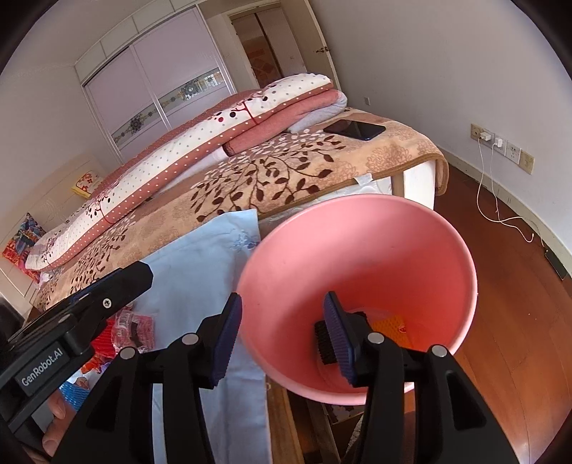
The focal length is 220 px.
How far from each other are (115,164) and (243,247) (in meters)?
2.88

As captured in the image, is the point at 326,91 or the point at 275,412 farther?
the point at 326,91

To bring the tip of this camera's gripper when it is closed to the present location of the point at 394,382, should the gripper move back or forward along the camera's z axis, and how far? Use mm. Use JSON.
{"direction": "back", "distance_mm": 73}

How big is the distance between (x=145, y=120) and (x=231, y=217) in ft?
8.78

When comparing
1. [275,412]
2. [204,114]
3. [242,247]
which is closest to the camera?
[275,412]

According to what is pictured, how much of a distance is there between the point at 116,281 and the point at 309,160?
15.41 inches

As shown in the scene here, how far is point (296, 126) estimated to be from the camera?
0.56m

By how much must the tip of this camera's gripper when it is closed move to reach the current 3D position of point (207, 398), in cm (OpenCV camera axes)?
(-7.5, 11.3, 3.4)

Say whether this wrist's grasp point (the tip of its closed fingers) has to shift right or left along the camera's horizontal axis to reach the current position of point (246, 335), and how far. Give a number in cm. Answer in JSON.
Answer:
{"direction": "left", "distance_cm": 3.2}

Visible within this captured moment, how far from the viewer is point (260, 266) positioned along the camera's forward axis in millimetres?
240

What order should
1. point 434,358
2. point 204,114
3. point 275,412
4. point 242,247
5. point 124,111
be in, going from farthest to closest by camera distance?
point 124,111 > point 204,114 > point 242,247 > point 275,412 > point 434,358

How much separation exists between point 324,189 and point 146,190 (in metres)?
0.54

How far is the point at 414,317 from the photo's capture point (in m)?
0.28

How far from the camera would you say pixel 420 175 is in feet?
1.28

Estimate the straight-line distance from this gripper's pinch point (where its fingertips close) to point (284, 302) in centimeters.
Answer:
15.0

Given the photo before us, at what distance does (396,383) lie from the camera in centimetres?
5.5

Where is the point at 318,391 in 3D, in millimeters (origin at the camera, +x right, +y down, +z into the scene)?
(22, 96, 117)

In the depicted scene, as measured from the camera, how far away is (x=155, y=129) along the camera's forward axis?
2.07 m

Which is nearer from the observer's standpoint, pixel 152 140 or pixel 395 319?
pixel 395 319

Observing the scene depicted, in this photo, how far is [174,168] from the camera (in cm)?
55.4

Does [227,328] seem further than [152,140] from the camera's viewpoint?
No

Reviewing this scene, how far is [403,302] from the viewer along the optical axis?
0.30 metres

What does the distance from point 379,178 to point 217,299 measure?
0.35m

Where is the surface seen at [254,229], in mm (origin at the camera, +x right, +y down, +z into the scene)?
(-46, -21, 343)

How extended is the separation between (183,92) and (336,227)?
2.61 metres

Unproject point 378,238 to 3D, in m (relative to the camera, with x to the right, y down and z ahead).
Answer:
(0.123, -0.005, 0.269)

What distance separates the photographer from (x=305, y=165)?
40.2cm
